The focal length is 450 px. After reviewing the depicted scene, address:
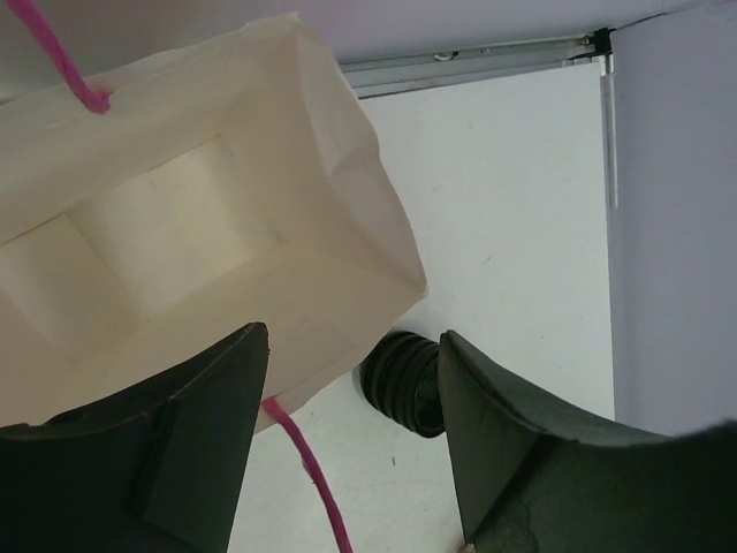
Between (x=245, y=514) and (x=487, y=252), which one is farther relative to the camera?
(x=487, y=252)

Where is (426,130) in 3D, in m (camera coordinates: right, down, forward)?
(0.062, -0.155, 0.465)

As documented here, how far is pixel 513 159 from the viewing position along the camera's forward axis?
51.4 centimetres

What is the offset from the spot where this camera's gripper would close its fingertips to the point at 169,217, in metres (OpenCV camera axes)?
(-0.163, -0.072, 0.236)

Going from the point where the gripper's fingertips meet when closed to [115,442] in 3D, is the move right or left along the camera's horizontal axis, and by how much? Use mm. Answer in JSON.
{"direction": "left", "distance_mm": 29}

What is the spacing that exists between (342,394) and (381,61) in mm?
339

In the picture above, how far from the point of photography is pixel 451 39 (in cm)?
44.2

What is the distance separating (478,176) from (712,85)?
9.83 inches

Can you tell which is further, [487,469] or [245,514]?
[245,514]

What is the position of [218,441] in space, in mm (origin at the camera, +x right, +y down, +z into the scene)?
(-34, 36, 103)

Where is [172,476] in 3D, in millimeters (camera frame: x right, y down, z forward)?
(-34, 34, 79)

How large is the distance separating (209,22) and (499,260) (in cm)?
38.1

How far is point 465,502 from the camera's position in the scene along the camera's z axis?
0.339 ft

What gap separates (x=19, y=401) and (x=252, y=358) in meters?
0.348

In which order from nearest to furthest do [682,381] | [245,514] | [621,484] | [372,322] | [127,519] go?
[621,484]
[127,519]
[372,322]
[245,514]
[682,381]

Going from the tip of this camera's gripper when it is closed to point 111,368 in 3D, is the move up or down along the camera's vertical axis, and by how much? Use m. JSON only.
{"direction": "down", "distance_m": 0.051}

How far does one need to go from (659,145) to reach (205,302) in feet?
1.741

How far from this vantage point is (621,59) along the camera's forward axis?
53.8 centimetres

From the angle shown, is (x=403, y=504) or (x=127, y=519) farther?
(x=403, y=504)

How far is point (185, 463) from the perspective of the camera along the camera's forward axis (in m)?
0.085

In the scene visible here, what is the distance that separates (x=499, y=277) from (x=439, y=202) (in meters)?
0.123

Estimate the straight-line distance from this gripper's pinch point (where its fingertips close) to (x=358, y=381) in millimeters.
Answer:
350

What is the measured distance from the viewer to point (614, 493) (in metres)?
0.048

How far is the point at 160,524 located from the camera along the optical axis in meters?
0.075

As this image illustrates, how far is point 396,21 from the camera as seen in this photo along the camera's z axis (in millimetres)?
352

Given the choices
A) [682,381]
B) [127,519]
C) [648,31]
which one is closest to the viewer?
[127,519]

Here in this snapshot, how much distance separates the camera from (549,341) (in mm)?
588
